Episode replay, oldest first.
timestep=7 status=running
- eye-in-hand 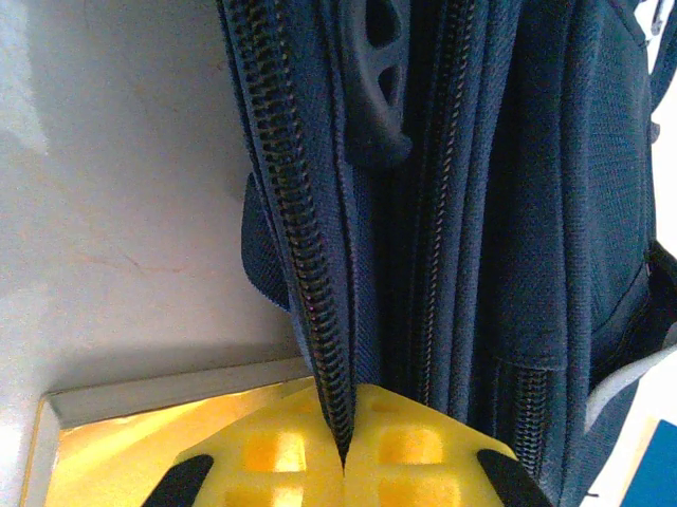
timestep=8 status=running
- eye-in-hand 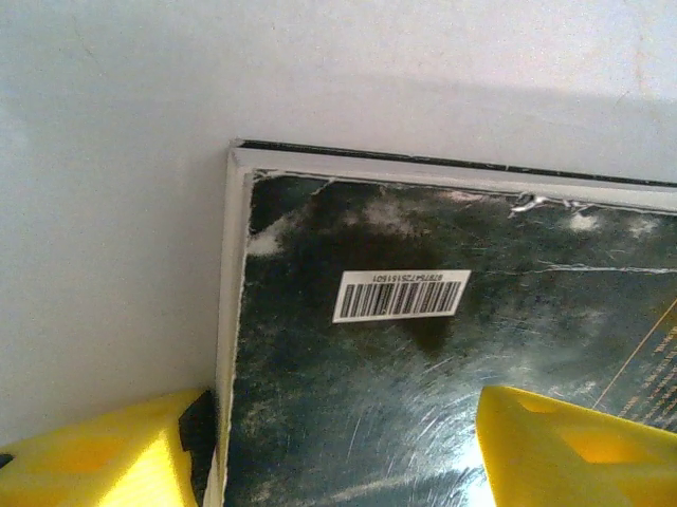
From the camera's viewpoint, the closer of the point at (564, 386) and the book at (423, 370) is the book at (423, 370).
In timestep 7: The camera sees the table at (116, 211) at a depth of 115 mm.
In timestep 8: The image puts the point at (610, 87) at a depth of 115 mm.
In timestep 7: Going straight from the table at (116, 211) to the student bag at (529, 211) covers 112 mm.
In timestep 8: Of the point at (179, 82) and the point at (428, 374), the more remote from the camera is the point at (428, 374).
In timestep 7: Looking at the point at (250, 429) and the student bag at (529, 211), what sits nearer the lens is the point at (250, 429).
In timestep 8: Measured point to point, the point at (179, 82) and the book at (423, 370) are 72 mm apart.
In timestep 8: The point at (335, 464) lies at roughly 92 mm from the camera.
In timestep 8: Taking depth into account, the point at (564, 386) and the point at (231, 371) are 87 mm apart.
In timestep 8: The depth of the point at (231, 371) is 72 mm.
